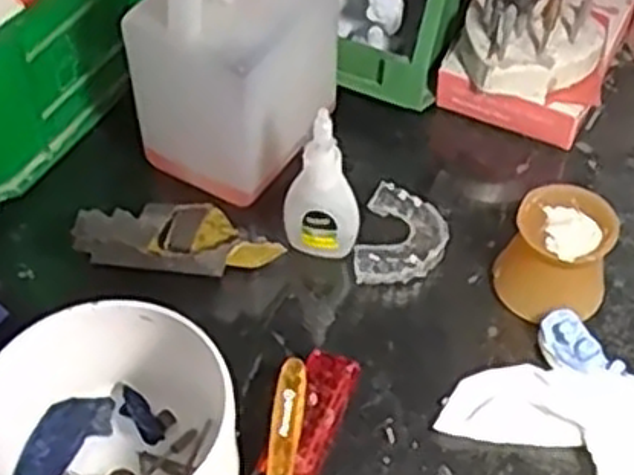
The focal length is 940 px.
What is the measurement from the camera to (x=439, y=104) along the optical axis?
0.515 meters

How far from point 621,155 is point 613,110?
1.50 inches

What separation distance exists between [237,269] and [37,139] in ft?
0.415

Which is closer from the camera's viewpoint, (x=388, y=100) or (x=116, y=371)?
(x=116, y=371)

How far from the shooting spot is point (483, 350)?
0.422 m

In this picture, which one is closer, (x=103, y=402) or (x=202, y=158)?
(x=103, y=402)

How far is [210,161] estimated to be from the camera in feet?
1.508

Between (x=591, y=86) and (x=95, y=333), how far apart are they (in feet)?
0.951

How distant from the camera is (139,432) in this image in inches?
15.26

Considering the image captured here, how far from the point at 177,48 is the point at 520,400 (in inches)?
8.42

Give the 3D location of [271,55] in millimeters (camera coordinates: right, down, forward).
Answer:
(-20, -81, 421)

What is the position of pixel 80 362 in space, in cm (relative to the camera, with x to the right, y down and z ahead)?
(-9.7, 5.1, 38.4)

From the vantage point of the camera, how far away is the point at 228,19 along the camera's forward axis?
0.420 meters

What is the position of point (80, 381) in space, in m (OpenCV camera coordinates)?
(-0.099, 0.060, 0.391)

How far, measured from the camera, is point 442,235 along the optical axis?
45.7 cm

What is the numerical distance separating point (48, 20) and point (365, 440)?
0.247 m

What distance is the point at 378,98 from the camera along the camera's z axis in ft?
1.687

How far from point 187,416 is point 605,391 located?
0.178 m

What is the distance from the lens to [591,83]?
0.498 metres

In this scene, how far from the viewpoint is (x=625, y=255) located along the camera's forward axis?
46.0 cm
